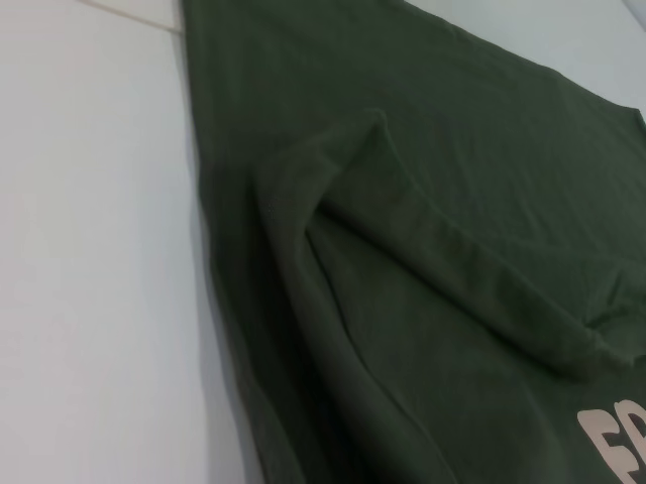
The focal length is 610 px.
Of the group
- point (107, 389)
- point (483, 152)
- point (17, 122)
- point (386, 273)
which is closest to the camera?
point (107, 389)

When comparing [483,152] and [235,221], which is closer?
[235,221]

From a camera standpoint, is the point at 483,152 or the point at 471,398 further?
the point at 483,152

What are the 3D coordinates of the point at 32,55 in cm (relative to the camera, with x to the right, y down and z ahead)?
(-10.9, -7.3, 24.0)

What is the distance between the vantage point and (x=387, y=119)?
35.3 centimetres

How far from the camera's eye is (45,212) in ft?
0.670

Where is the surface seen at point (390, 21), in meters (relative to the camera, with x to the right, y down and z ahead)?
(0.051, -0.155, 0.429)

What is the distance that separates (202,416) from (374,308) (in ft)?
0.290

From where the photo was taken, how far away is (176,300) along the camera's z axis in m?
0.212

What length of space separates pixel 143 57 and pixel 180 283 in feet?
0.382

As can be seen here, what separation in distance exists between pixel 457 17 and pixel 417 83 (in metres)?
0.150

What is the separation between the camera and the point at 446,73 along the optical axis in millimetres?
431

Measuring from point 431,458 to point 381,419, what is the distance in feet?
0.079

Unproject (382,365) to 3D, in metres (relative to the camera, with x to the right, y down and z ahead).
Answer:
(0.025, 0.046, 0.236)

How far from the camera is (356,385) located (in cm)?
22.0

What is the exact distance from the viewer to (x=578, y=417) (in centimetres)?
29.2

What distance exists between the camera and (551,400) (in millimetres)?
288

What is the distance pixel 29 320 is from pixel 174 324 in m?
0.044

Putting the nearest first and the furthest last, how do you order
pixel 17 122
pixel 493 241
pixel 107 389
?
pixel 107 389, pixel 17 122, pixel 493 241

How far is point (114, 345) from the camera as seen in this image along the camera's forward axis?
0.191 meters

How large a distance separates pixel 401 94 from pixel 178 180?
0.184 meters

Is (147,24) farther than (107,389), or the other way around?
(147,24)

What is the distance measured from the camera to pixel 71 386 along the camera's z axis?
0.579 ft
